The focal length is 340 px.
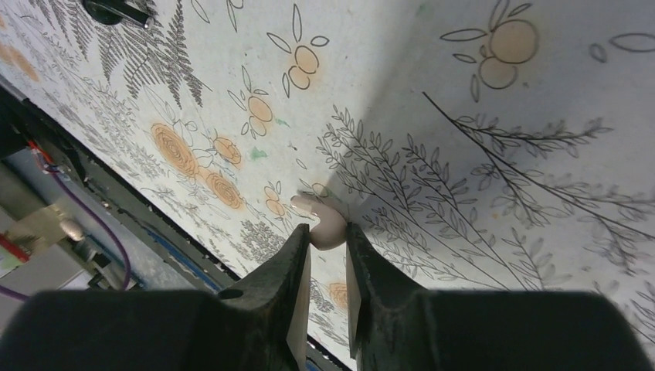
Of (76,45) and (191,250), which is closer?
(76,45)

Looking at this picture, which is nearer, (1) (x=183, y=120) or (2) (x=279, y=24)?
(2) (x=279, y=24)

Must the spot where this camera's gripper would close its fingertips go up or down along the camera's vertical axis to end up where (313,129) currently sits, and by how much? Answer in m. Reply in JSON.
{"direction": "up", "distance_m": 0.041}

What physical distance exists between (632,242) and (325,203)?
106mm

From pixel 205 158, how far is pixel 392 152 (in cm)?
12.2

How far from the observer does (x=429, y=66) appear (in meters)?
0.089

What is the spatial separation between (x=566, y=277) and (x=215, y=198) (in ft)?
0.625

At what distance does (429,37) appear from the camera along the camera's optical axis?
84 mm

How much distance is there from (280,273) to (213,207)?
158mm

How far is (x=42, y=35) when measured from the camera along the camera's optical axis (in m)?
0.211

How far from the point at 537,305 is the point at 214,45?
0.136m

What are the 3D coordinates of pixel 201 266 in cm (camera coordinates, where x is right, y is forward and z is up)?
(-13.2, 33.9, -7.8)

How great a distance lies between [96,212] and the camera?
0.467 meters

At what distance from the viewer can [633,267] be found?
0.092 m

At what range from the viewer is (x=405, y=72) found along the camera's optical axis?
0.094m

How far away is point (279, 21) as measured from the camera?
10.6 centimetres

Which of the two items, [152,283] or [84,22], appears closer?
[84,22]

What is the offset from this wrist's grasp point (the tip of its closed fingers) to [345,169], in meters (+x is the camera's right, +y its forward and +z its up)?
(0.007, -0.017, 0.026)

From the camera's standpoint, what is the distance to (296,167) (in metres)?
0.149

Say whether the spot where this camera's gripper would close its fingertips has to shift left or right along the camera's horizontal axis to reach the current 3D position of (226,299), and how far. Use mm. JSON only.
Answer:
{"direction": "left", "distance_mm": 21}

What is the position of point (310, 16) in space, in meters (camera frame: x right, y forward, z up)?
(-0.006, 0.099, 0.052)

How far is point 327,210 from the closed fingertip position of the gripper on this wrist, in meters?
0.009

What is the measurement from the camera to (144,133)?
218 mm

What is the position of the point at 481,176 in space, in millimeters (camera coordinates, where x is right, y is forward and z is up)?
(46, 101, 4)

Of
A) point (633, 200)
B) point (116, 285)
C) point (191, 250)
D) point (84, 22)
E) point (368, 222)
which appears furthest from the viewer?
point (116, 285)

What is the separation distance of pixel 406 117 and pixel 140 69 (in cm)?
14.6

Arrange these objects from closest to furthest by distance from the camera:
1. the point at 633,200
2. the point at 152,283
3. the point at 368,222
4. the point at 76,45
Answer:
1. the point at 633,200
2. the point at 368,222
3. the point at 76,45
4. the point at 152,283
